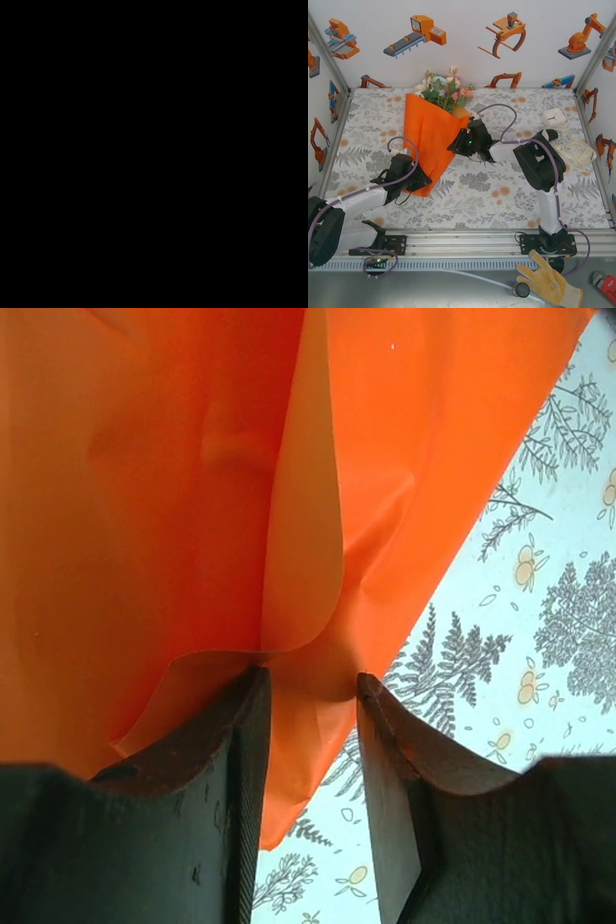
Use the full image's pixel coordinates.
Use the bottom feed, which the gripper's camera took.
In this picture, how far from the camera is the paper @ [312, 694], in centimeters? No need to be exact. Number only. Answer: 15
